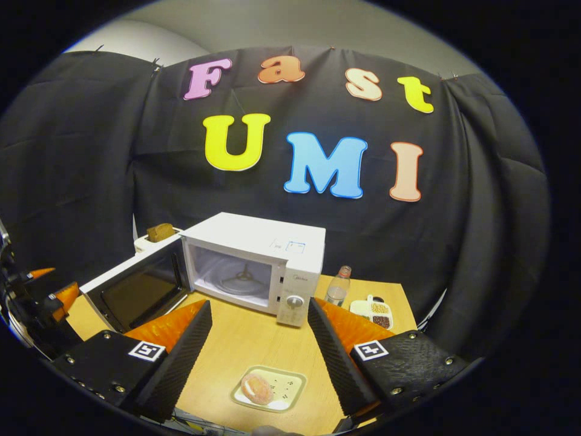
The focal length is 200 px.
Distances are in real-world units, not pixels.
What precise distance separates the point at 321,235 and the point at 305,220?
0.251 metres

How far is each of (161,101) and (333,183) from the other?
1.087 meters

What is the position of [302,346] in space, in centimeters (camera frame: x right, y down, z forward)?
(4.9, 39.2, 41.9)

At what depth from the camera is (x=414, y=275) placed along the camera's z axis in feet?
2.732

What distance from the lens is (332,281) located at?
0.532m

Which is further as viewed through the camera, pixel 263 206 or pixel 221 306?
pixel 263 206

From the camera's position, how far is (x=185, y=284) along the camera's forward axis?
0.510 metres

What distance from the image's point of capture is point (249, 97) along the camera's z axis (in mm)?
755

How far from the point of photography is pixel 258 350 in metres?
0.389

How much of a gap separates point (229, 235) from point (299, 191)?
426 mm

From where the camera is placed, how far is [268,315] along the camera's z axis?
0.524 meters

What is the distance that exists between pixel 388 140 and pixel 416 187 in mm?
271

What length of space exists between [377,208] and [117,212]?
4.535ft

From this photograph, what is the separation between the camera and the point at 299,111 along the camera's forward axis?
2.493ft

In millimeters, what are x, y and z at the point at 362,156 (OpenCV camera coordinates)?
(327, -303, 779)

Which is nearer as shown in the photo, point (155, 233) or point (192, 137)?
point (155, 233)

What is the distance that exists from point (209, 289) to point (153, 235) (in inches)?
12.00

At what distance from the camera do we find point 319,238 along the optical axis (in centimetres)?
60.3

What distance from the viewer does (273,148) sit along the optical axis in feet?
2.659

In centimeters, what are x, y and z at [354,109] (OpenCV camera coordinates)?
(31.9, -55.7, 73.2)

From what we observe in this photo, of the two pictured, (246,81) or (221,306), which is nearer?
(221,306)
